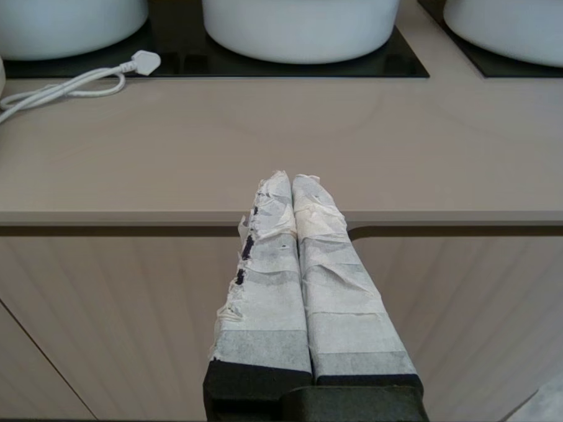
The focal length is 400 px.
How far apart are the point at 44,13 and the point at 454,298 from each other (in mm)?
667

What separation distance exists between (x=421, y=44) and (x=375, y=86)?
0.18m

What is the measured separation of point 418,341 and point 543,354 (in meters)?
0.20

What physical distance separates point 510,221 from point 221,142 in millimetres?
319

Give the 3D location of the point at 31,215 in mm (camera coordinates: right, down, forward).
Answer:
(-247, 4, 384)

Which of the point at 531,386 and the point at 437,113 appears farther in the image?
the point at 531,386

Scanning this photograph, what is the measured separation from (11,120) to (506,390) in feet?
2.89

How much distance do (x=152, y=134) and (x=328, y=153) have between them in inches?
8.25

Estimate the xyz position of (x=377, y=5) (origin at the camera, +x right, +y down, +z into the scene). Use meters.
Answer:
(0.133, -0.288, 0.571)

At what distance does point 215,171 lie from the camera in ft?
1.41

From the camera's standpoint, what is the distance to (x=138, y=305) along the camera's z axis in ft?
1.62

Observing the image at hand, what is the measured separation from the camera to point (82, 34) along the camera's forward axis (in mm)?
585

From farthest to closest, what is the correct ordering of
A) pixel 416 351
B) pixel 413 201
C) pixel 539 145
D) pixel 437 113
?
pixel 416 351 > pixel 437 113 > pixel 539 145 > pixel 413 201

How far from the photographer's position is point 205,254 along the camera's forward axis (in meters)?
0.43

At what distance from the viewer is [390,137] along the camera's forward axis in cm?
48.8

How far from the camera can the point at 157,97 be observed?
0.54 metres

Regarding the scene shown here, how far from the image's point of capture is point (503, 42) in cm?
63.2

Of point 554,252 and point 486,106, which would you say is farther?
point 486,106

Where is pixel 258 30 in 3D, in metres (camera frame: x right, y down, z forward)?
(-0.033, -0.258, 0.575)

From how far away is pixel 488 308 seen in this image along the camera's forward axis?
1.714ft

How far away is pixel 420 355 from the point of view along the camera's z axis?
612 mm

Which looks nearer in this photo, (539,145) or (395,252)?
(395,252)

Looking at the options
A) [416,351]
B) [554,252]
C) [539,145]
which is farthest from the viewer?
[416,351]
